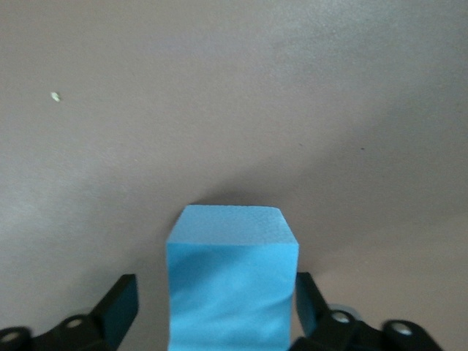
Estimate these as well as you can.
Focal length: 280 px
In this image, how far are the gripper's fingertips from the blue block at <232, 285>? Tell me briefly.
1.6 inches from the fingertips.
